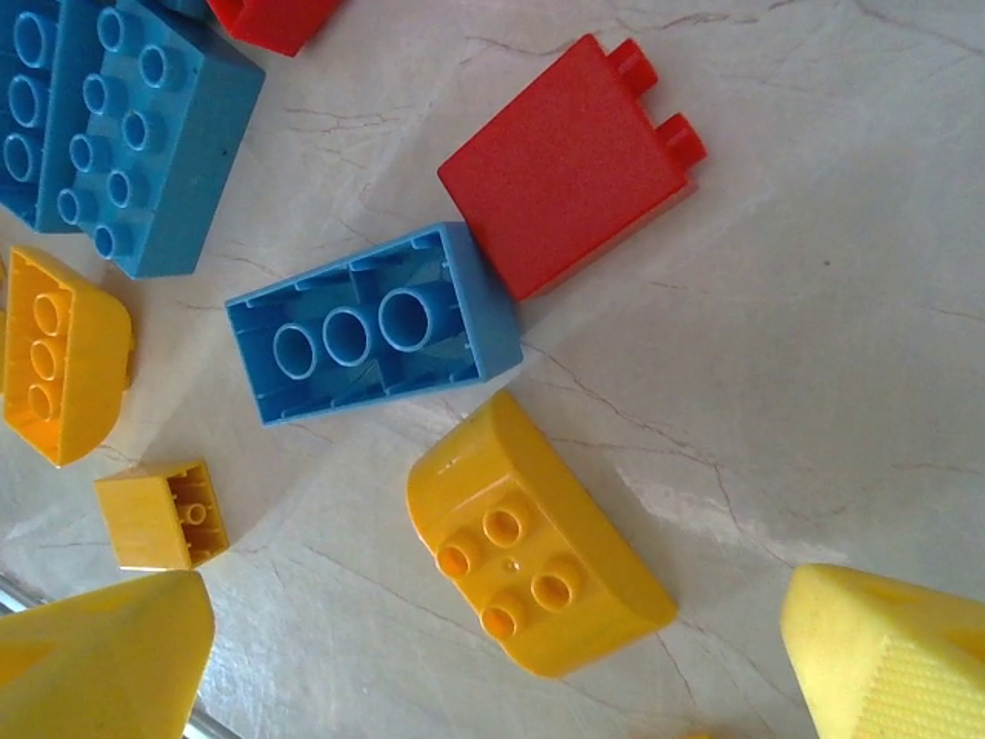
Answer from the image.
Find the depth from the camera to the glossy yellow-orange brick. Looks like 0.125 meters.
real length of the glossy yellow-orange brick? Approximately 0.059 meters.
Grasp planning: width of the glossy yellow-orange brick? I'd put it at 0.036 meters.
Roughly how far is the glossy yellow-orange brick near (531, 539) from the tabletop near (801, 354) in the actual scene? The distance is about 0.063 meters.
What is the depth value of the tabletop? The depth is 0.112 meters.
